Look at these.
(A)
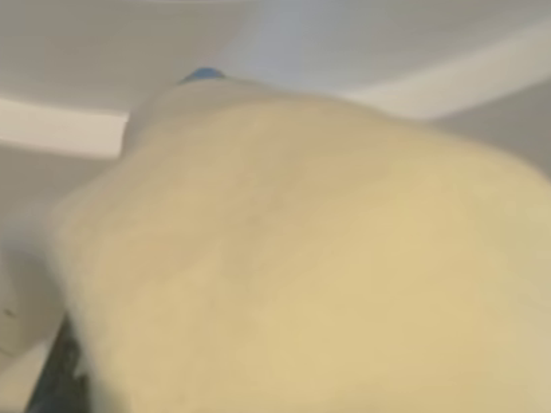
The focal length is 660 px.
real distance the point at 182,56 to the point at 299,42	1.9 inches
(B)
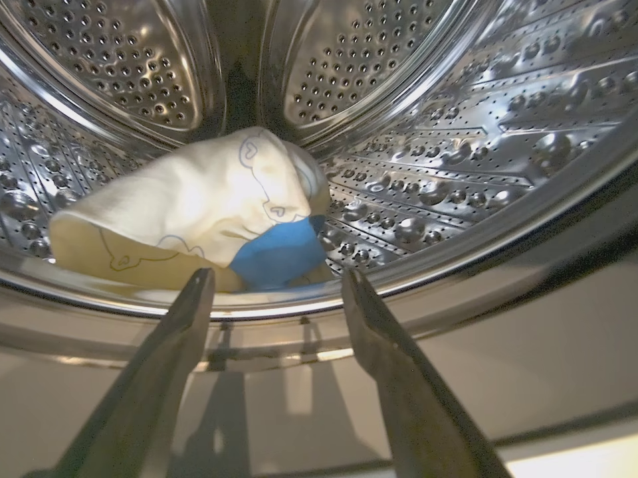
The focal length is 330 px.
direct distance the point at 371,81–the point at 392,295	10.6 inches
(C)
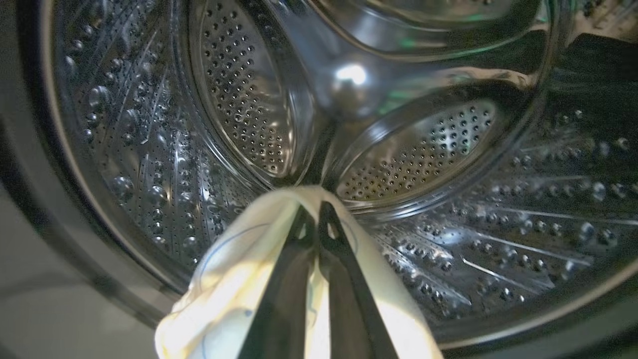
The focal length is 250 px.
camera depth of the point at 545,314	5.5 inches
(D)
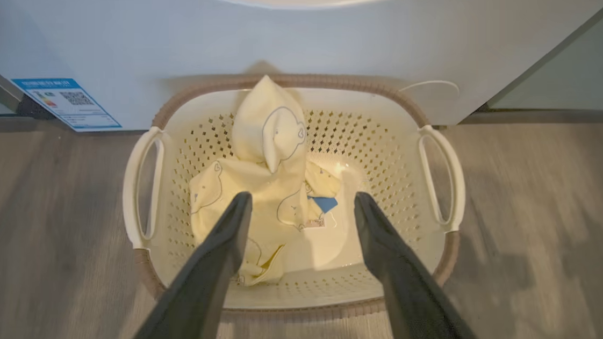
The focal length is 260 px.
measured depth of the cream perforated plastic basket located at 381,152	14.1 inches
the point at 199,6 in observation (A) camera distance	9.9 inches
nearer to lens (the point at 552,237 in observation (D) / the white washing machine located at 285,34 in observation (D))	The white washing machine located at 285,34 in observation (D)
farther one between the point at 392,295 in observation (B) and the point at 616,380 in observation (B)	The point at 392,295 in observation (B)
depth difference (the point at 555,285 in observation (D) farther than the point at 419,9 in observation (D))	7.1 inches
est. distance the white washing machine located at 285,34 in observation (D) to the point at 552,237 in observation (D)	21.1 inches
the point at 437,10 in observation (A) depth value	10.9 inches
